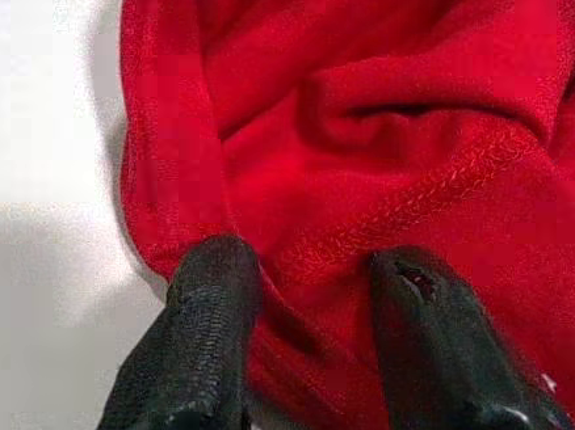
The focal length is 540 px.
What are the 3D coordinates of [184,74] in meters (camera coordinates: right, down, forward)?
(-0.023, -0.031, 0.117)

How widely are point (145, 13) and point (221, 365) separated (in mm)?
87

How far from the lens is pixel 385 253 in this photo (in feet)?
0.292

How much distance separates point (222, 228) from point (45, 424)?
50mm

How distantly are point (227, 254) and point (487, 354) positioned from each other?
0.132ft

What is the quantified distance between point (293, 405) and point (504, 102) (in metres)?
0.069

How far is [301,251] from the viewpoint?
0.100 m

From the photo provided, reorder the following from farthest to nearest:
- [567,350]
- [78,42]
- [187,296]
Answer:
[78,42], [567,350], [187,296]

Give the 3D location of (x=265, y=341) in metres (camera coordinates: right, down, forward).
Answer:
(-0.004, 0.024, 0.099)

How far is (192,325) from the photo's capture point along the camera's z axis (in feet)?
0.222

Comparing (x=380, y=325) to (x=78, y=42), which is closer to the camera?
(x=380, y=325)

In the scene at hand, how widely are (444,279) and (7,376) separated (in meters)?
0.083

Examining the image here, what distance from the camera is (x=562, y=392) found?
0.100m

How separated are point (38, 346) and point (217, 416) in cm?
5.9

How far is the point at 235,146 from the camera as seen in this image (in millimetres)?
117

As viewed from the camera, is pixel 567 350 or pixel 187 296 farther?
pixel 567 350

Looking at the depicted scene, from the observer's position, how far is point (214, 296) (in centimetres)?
7.3

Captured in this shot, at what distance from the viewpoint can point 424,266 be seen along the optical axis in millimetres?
82

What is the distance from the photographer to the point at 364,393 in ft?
0.318

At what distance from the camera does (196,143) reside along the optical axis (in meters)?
0.111

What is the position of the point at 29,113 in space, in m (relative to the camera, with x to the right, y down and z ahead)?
(-0.061, -0.024, 0.122)

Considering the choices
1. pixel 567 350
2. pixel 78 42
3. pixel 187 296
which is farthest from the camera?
pixel 78 42
